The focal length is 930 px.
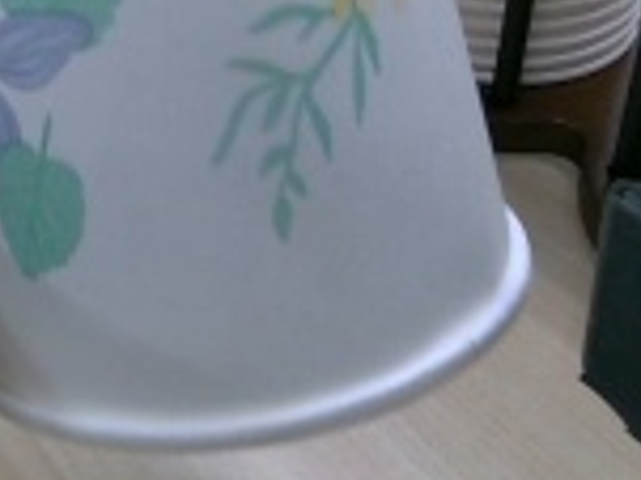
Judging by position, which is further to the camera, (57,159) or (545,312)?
(545,312)

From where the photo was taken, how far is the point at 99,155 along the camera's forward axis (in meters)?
0.068

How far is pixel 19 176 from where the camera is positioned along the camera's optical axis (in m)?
0.070

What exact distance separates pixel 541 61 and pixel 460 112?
17.5 cm

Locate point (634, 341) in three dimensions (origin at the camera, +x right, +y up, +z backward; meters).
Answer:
(0.035, -0.011, -0.114)

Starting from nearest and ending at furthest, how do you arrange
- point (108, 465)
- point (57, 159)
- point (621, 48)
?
1. point (57, 159)
2. point (108, 465)
3. point (621, 48)

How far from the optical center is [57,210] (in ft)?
0.231

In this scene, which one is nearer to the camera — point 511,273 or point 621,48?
point 511,273

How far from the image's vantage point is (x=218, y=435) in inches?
3.45

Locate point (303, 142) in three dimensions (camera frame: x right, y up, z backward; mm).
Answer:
(-1, 7, -71)

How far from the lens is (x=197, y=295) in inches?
2.84

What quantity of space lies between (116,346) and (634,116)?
6.60 inches

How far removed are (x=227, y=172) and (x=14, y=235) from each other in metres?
0.019

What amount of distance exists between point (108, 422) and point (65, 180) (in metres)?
0.029

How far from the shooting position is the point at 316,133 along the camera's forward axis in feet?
0.234

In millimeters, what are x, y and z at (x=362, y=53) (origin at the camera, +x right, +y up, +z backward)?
(3, 14, -72)

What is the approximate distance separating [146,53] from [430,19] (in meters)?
0.025

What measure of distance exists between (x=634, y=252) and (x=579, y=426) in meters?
0.089

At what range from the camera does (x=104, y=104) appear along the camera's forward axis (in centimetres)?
6.7

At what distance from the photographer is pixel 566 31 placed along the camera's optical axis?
0.800 feet

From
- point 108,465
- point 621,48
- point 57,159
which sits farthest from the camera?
point 621,48

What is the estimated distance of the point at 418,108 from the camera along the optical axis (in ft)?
0.251
